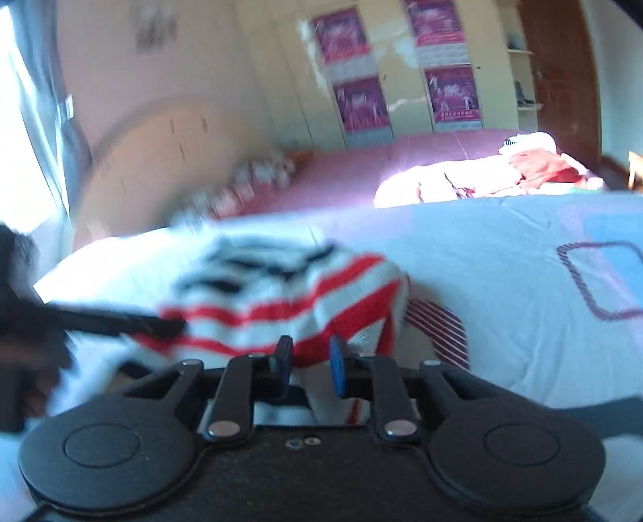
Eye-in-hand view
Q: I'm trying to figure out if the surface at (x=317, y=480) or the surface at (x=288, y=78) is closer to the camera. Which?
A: surface at (x=317, y=480)
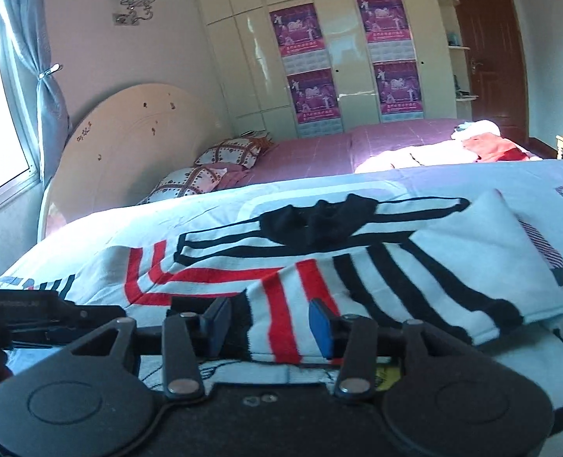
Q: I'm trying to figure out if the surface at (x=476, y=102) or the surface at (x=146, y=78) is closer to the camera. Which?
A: surface at (x=146, y=78)
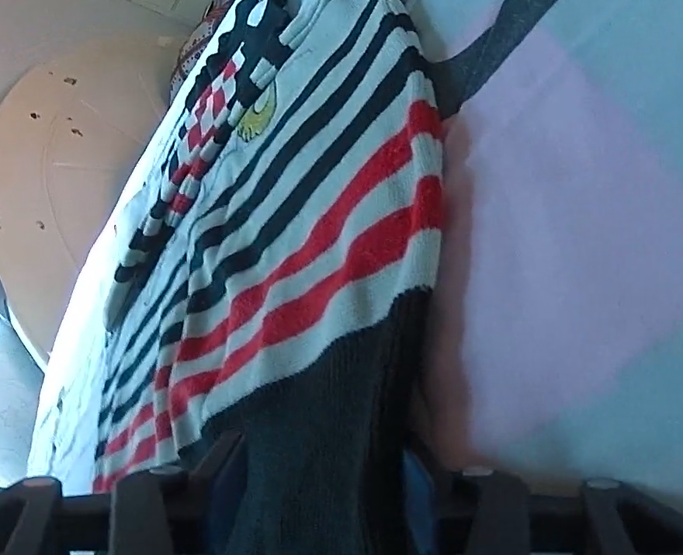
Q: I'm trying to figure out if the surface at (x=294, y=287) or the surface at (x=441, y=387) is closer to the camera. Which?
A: surface at (x=441, y=387)
